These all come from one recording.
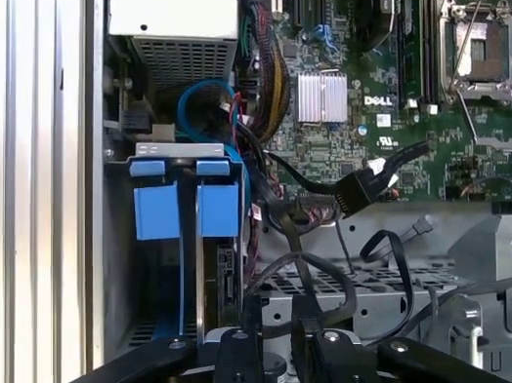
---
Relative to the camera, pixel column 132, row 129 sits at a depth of 0.21 meters.
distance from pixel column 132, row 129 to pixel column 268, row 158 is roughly 0.15 meters
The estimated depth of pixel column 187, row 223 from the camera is 0.21 meters.
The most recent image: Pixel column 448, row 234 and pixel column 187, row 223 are 0.27 meters apart.
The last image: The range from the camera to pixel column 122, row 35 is 0.18 meters.
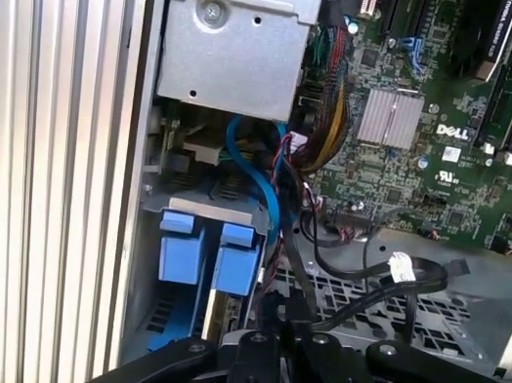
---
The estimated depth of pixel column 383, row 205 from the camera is 0.34 meters.
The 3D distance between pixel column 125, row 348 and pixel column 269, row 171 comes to 0.15 meters.
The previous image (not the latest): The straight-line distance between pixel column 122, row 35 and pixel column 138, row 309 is 0.20 meters.
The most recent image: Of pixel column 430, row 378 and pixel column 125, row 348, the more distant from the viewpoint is pixel column 125, row 348.
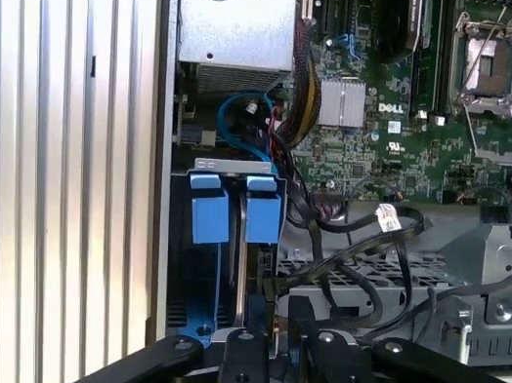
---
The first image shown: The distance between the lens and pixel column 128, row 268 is 0.25 meters.
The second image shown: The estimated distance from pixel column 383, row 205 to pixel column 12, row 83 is 0.35 meters.
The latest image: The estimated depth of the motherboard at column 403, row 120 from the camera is 0.38 meters.
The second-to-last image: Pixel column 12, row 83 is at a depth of 0.34 meters.
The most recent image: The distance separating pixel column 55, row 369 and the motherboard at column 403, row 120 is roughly 0.42 meters.
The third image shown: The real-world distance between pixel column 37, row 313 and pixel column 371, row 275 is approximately 0.31 meters.
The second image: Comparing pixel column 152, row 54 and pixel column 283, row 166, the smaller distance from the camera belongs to pixel column 152, row 54.
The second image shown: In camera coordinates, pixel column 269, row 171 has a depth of 0.26 meters.
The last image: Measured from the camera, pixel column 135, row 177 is 0.37 meters away.
